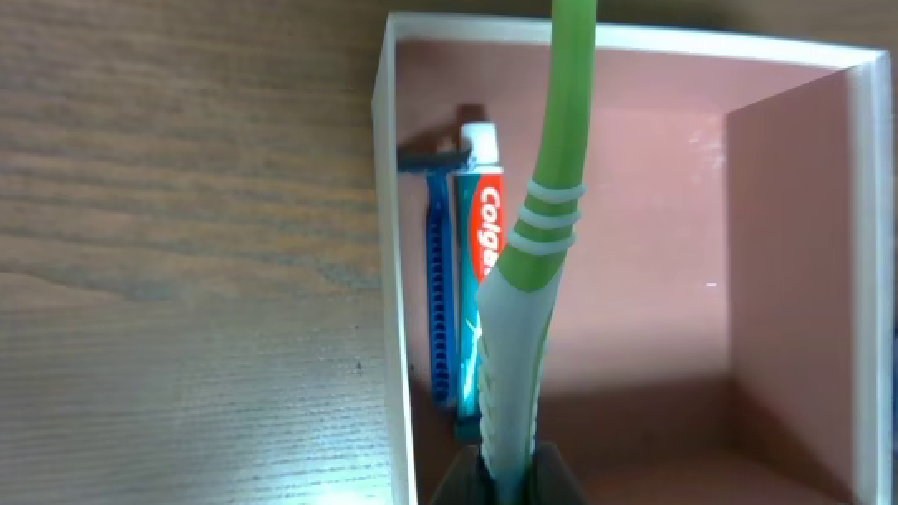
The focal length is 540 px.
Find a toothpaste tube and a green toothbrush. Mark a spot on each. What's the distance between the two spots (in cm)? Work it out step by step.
Toothpaste tube: pixel (481, 182), depth ≈ 23.8 cm
Green toothbrush: pixel (517, 290), depth ≈ 7.7 cm
Difference in the image plane ≈ 4.6 cm
Depth difference = 23.8 - 7.7 = 16.1 cm
Total distance = √(difference in the image plane² + depth difference²) = √(4.6² + 16.1²) = 16.7 cm
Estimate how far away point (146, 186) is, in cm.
22.2
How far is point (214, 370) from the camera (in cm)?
23.2
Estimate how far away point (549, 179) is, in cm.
7.3
